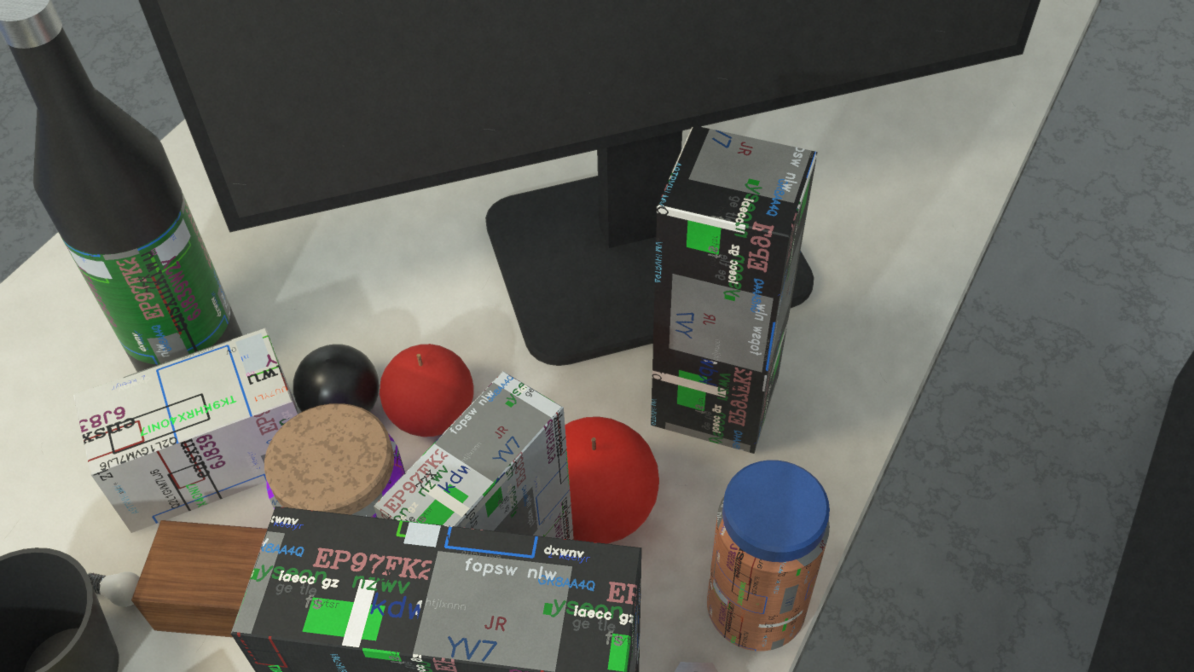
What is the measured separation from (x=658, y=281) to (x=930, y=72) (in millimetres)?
295

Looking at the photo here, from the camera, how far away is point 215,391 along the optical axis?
0.725 meters

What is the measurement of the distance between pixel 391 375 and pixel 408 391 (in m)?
0.018

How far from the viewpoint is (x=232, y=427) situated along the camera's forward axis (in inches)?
28.10

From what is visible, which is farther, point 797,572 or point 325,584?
point 797,572

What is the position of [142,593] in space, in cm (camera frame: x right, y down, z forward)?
(-26.3, 14.9, 67.2)

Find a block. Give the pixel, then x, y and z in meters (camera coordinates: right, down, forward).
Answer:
(197,576), at (-0.233, 0.141, 0.678)

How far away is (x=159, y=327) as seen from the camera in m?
0.751

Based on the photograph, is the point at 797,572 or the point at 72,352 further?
the point at 72,352

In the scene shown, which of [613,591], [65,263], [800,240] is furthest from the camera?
[65,263]

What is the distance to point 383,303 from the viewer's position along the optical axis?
86.2 cm

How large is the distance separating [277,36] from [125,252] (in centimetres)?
16.5

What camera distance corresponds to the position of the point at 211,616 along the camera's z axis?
67.8 centimetres

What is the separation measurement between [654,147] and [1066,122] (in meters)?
1.359

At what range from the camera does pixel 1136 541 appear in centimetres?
138.6

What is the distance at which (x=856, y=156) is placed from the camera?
0.948 metres

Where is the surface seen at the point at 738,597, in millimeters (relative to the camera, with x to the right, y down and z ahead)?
(78, 144, 640)

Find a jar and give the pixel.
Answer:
(767, 553)

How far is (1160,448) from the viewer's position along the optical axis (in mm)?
1492
